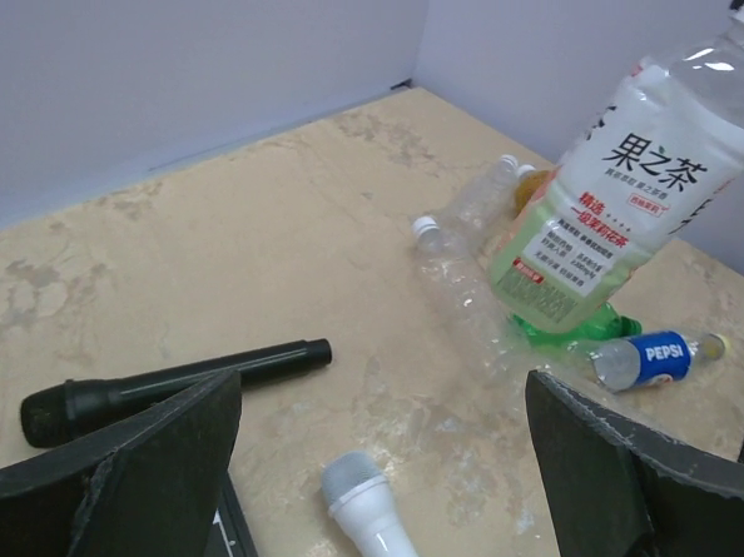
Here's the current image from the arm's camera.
<question>If a marble started at the black microphone and rolled straight toward the right edge of the photo, would it cross the photo's centre line?</question>
<answer>yes</answer>
<question>If a hook dragged the black microphone horizontally until it lined up with the picture's centre, would it move right or left?</question>
<answer>right</answer>
